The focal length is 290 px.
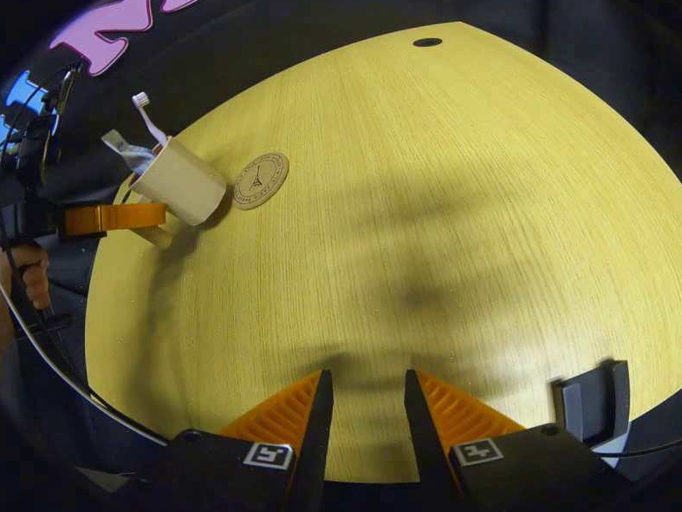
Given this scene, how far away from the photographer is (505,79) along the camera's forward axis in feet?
0.77

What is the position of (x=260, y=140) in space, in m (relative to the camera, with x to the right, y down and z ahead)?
(-0.123, -0.196, 0.375)

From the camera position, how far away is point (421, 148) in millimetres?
245

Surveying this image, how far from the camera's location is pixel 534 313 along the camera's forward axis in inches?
5.97

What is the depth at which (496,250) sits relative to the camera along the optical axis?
181mm

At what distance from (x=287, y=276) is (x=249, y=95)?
1.620 feet

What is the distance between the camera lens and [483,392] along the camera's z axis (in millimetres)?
147

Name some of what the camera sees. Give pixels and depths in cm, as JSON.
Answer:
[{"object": "cup", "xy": [179, 180], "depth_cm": 24.8}, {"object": "yellow wooden table", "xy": [448, 193], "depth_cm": 21.5}, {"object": "coaster", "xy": [260, 168], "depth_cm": 33.7}]

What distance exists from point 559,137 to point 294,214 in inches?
11.24

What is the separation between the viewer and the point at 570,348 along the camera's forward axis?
0.424ft

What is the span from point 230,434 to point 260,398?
15.4 cm

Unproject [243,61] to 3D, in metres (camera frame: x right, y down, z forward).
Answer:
(-0.203, -0.442, 0.405)

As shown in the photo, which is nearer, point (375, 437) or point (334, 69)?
point (375, 437)

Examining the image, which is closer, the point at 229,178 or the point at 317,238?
the point at 317,238

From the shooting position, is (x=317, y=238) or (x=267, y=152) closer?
(x=317, y=238)

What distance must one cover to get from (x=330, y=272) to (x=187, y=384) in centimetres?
23.5

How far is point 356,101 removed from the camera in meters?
0.32

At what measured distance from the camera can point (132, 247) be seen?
1.471 ft
